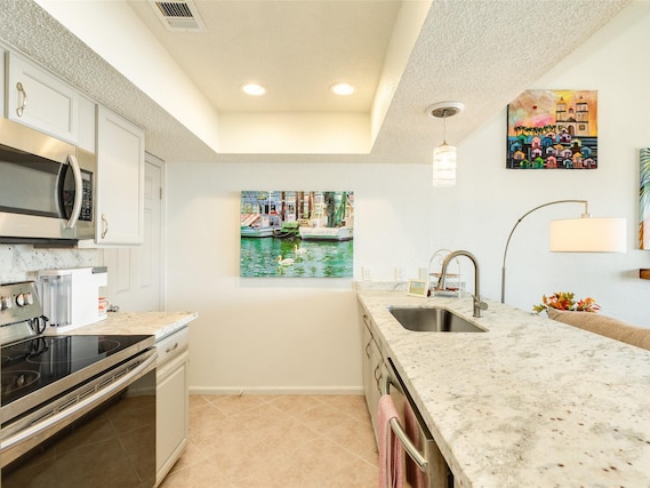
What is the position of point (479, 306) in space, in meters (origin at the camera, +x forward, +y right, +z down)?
(1.77, 0.85, 0.35)

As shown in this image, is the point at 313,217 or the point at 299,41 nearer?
the point at 299,41

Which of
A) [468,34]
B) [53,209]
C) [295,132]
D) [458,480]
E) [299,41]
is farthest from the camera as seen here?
[295,132]

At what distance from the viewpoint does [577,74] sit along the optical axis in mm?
2845

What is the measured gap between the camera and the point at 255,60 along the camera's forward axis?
196 cm

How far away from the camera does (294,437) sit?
7.54 ft

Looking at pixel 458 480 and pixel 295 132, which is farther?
pixel 295 132

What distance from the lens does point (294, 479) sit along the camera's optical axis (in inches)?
74.5

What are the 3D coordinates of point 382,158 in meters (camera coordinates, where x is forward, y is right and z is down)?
(2.77, 0.49, -0.73)

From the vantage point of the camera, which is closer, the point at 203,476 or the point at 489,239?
the point at 203,476

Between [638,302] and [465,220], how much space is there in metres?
1.66

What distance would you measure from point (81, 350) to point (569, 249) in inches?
110

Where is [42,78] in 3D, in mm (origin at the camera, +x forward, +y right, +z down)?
(1407, -1190, -700)

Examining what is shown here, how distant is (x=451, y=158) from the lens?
182 cm

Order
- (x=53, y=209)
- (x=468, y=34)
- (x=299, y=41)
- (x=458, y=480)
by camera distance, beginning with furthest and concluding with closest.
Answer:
(x=299, y=41), (x=53, y=209), (x=468, y=34), (x=458, y=480)

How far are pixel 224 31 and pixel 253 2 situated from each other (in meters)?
0.28

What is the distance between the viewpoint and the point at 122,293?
249cm

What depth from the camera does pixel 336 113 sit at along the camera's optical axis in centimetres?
270

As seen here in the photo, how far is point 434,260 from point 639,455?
2405 millimetres

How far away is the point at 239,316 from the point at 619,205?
3.54 meters

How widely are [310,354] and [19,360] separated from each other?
2.07m

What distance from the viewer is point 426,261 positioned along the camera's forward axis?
116 inches

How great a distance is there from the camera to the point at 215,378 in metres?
2.98
